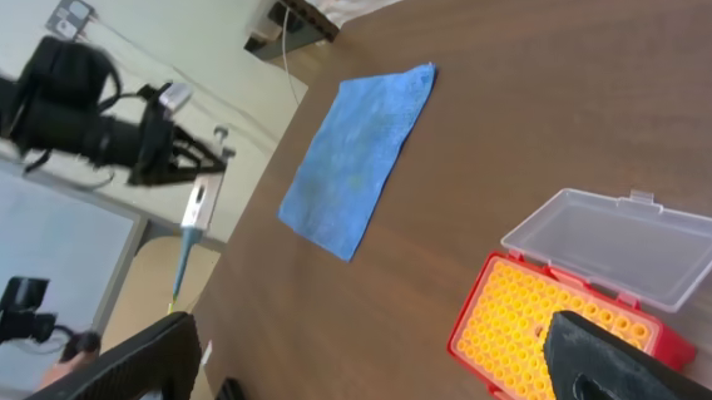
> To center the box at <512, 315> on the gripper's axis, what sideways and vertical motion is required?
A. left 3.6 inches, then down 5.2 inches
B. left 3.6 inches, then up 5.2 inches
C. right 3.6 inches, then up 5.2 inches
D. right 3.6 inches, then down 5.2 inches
D. right 3.6 inches, then down 5.2 inches
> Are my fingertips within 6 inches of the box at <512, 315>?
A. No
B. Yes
A. No
